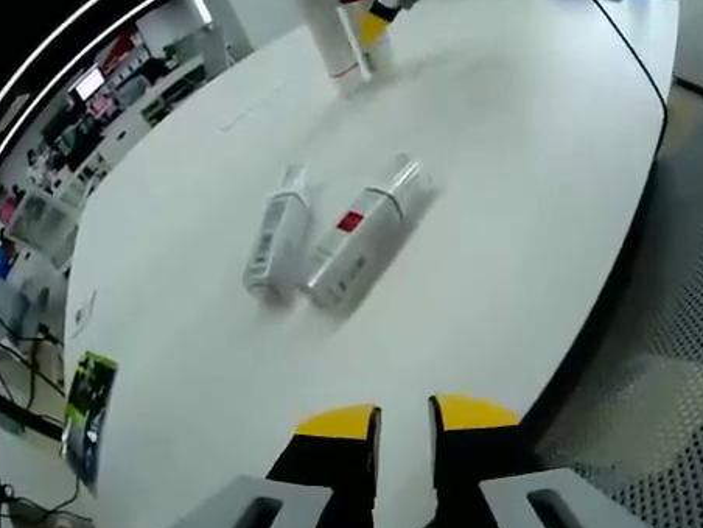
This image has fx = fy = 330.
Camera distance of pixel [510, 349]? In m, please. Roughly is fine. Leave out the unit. 0.15
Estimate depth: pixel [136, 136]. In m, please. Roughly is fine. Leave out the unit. 1.75
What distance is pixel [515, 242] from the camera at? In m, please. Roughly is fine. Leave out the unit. 0.19
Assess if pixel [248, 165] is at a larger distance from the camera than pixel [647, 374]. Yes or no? Yes
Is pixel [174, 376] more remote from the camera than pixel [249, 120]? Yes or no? No
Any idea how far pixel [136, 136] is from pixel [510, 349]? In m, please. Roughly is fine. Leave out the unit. 2.39
